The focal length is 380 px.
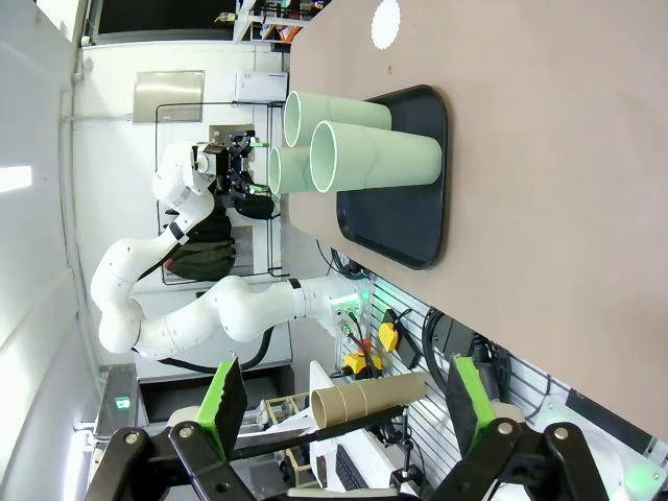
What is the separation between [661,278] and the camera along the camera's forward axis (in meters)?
0.221

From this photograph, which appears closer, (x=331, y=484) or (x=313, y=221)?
(x=313, y=221)

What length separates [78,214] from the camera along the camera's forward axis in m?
3.748

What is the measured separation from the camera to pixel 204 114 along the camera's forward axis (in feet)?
12.746

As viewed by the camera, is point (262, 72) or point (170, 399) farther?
point (170, 399)

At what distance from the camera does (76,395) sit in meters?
3.275

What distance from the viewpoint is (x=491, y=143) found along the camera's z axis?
39.1cm

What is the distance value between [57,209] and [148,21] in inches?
99.03

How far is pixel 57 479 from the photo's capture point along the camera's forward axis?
2.279 metres

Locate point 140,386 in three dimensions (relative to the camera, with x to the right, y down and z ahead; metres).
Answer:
(-2.892, 1.864, 4.855)

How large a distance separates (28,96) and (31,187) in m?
0.875

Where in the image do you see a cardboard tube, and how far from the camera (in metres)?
(365, 395), 0.744 metres

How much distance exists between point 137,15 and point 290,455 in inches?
202.00

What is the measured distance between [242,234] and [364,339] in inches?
138.44

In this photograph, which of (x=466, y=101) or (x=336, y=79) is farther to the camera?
(x=336, y=79)

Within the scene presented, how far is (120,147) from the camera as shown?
3.735 metres

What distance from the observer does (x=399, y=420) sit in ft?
2.885

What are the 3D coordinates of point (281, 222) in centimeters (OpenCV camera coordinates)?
(-63.5, -44.6, 436.1)

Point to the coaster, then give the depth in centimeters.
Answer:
(385, 23), 54.8 centimeters
